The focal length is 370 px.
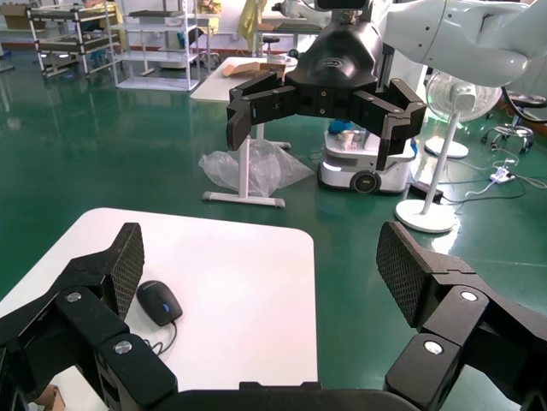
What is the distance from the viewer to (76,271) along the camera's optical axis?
0.115m

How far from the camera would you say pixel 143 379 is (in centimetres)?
7.5

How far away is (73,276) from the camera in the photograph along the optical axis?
0.366 ft

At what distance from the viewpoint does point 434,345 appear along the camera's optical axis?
0.088 m

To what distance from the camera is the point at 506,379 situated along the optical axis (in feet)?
0.347

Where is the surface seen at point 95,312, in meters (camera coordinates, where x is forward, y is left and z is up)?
(0.094, 0.047, -0.028)

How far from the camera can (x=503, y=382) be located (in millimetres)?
107

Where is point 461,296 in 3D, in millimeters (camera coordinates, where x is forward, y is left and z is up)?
(108, -52, -26)

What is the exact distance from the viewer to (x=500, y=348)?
0.342 feet

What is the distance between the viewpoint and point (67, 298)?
0.324ft

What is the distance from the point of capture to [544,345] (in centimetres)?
9.5

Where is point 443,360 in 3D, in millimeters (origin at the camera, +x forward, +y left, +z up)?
(84, -37, -34)
